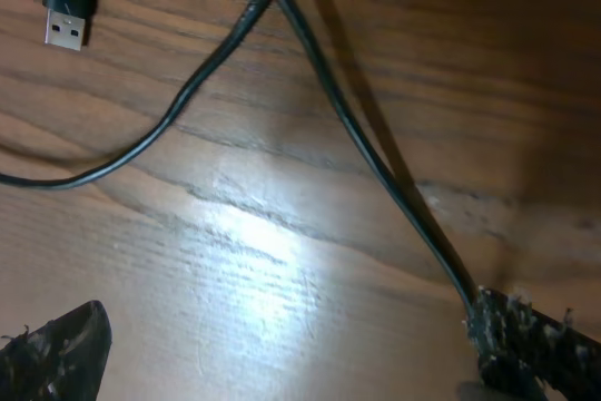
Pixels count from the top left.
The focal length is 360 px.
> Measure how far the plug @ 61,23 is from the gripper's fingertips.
approx. 5.5 inches
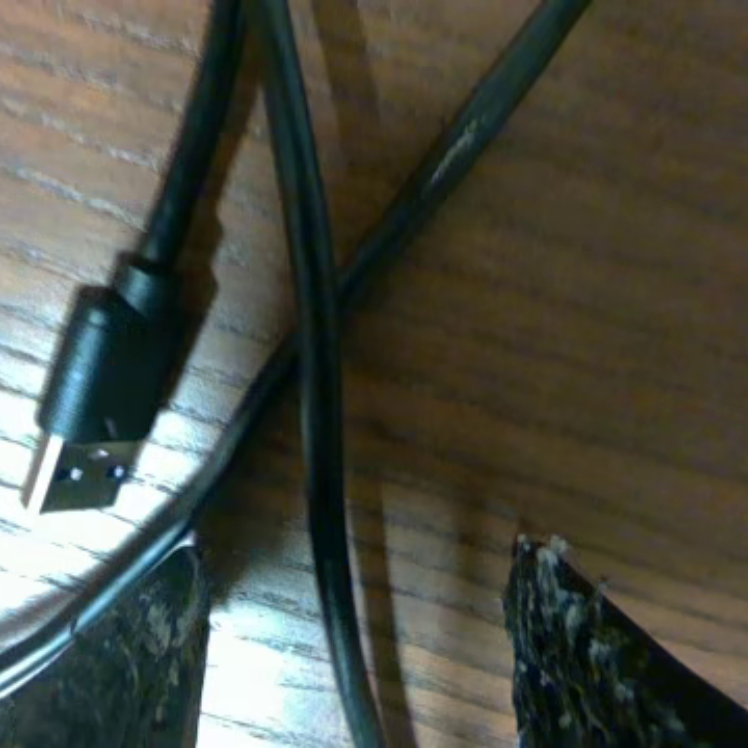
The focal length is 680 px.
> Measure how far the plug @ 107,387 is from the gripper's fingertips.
approx. 1.8 inches
